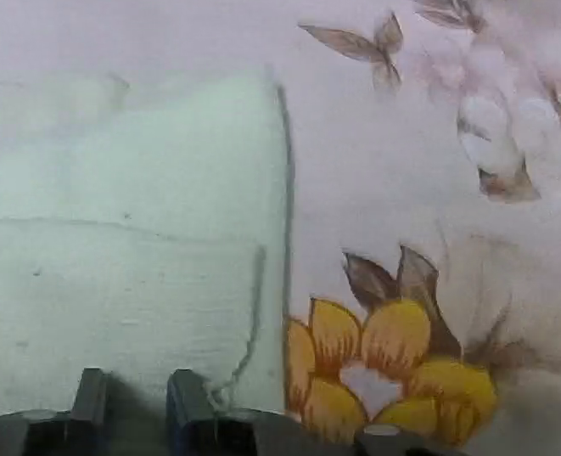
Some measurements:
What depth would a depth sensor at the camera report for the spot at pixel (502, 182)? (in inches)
I'd say 8.6 inches.

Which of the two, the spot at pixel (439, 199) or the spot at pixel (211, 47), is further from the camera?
The more distant is the spot at pixel (211, 47).

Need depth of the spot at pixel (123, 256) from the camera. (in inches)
Depth: 7.4 inches.

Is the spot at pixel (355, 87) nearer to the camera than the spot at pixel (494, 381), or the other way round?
The spot at pixel (494, 381), by the look of it.

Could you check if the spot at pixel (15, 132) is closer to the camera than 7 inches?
no

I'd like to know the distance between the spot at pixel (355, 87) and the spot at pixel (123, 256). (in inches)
About 4.8 inches, straight-line.

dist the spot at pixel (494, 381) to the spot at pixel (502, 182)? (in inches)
That's roughly 3.1 inches.

